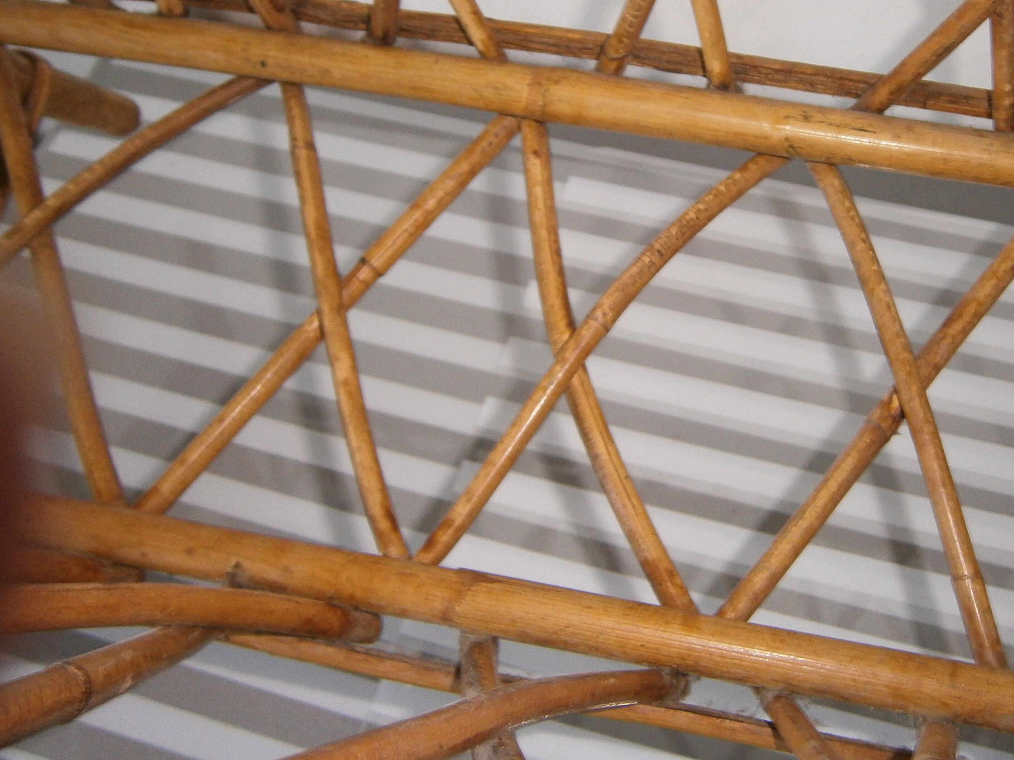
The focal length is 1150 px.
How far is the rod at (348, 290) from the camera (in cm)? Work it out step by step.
Opposite edges: (511, 117), (146, 511)
Real size ≈ 28.2 cm
Size in pixels = √((511 − 146)² + (511 − 117)²) = 537 px
Distance = focal length × real size / size in pixels = 1150 × 28.2 / 537 = 60.4 cm
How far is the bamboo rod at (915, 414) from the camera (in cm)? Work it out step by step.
Opposite edges: (830, 165), (999, 665)
Real size ≈ 25.8 cm
Size in pixels = √((999 − 830)² + (665 − 165)²) = 528 px
Distance = focal length × real size / size in pixels = 1150 × 25.8 / 528 = 56.2 cm
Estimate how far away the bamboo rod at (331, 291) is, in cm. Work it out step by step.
Opposite edges: (283, 83), (388, 555)
Real size ≈ 25.4 cm
Size in pixels = √((388 − 283)² + (555 − 83)²) = 484 px
Distance = focal length × real size / size in pixels = 1150 × 25.4 / 484 = 60.4 cm
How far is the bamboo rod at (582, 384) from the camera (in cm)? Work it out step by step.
Opposite edges: (522, 124), (673, 607)
Real size ≈ 25.7 cm
Size in pixels = √((673 − 522)² + (607 − 124)²) = 506 px
Distance = focal length × real size / size in pixels = 1150 × 25.7 / 506 = 58.4 cm
